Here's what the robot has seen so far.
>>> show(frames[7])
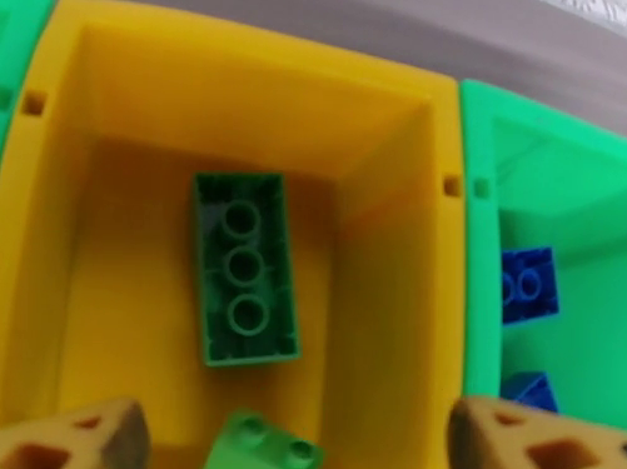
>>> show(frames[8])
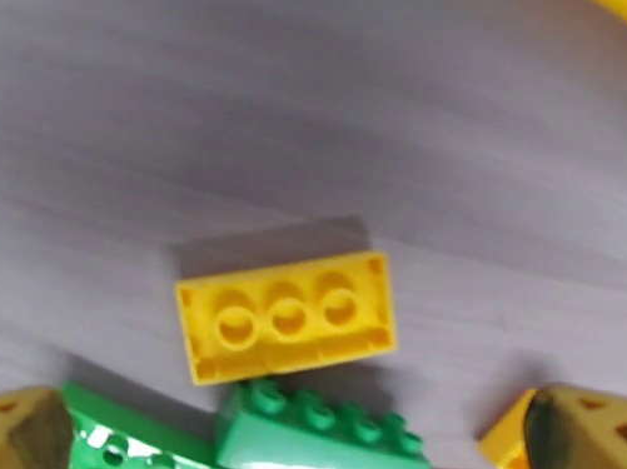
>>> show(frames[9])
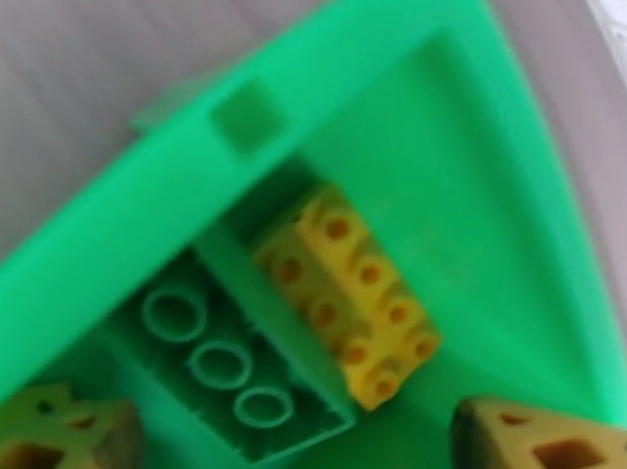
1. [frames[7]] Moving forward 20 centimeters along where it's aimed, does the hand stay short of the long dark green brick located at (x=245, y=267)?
nope
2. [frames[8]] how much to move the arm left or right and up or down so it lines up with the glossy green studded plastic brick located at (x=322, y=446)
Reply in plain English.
Just 0.8 centimeters to the right and 4.6 centimeters down.
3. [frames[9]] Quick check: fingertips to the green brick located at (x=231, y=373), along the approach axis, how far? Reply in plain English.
2.2 centimeters from the fingertips.
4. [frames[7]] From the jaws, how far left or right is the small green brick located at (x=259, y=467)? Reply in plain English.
Roughly 1.1 centimeters to the left for the small green brick located at (x=259, y=467).
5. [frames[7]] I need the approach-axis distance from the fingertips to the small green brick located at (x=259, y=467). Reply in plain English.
Roughly 3.0 centimeters.
